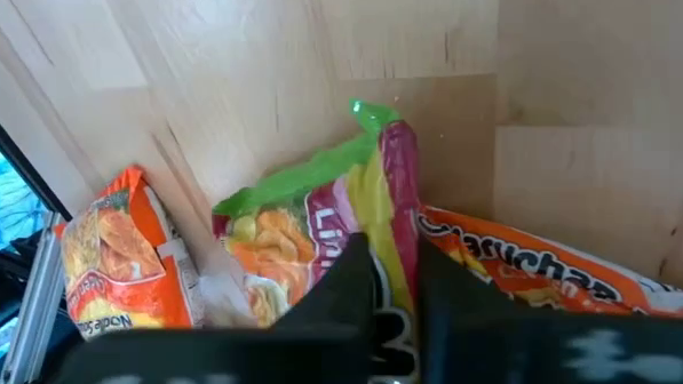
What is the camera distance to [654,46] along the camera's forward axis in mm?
77

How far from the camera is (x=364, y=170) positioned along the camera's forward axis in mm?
103

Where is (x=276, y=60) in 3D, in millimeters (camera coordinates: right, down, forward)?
(-21, -43, 122)

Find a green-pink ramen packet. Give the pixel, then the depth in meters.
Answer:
(317,232), 0.115 meters

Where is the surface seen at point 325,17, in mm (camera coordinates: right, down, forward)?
(-5, -50, 106)

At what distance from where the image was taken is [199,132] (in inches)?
6.34

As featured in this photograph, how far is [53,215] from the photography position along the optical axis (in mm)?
309

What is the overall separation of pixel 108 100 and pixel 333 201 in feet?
0.456

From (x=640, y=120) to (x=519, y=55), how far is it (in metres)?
0.031

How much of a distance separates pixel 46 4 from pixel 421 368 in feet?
0.668

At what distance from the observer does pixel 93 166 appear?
0.745 ft

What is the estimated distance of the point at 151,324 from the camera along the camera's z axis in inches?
8.49

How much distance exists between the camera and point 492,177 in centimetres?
11.1

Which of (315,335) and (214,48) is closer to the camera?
(315,335)

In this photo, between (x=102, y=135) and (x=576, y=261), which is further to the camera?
(x=102, y=135)

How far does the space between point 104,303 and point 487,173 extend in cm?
23.2

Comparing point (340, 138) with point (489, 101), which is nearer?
point (489, 101)

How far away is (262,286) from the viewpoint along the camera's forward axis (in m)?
0.132
